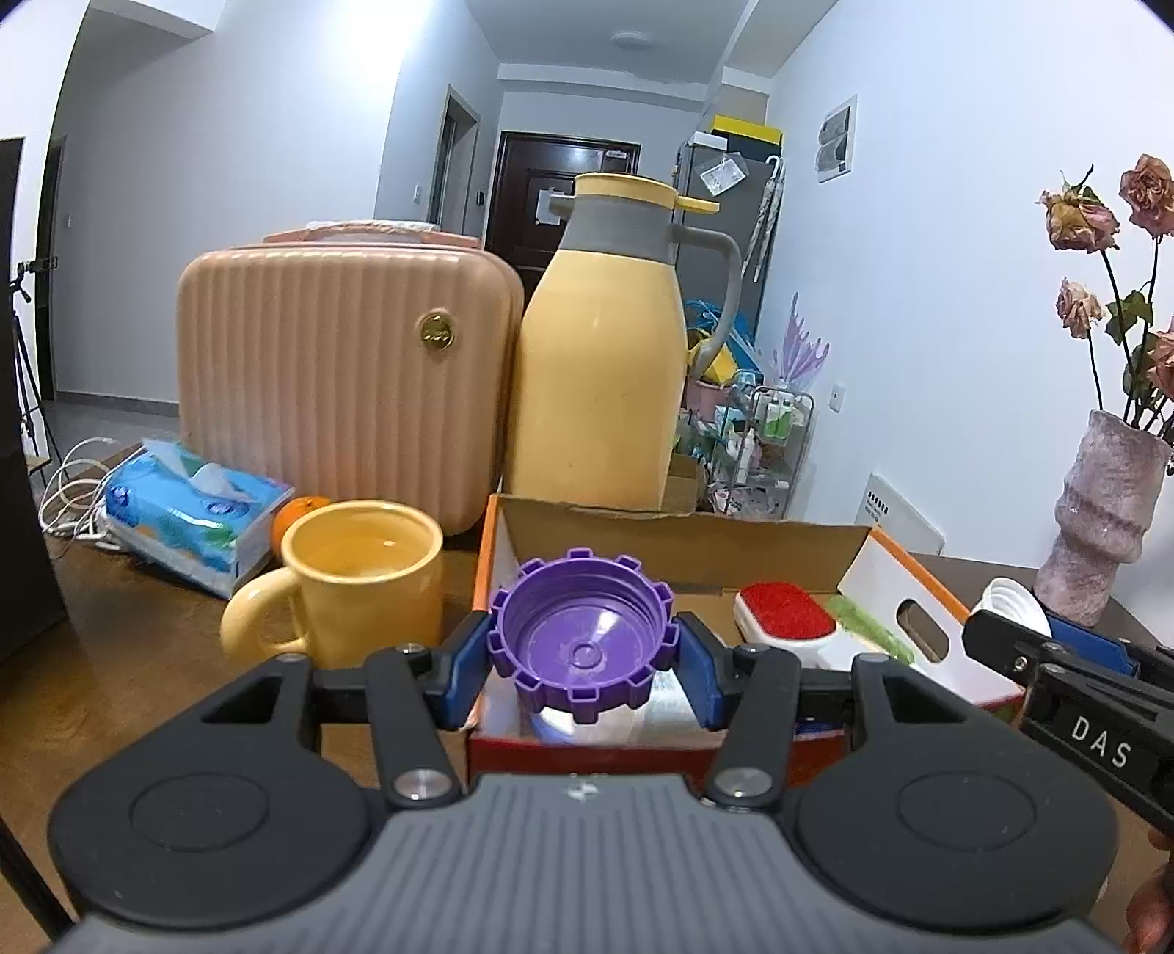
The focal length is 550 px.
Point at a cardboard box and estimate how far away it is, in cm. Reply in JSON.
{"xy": [706, 555], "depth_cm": 43.3}
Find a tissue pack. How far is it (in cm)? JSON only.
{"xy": [202, 518], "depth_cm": 31.4}
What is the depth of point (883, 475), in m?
1.384
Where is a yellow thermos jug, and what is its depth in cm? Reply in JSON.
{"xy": [601, 359], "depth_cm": 39.2}
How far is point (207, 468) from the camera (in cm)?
32.7
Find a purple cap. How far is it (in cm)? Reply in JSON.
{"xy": [585, 627], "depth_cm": 15.6}
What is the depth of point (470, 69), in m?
2.916
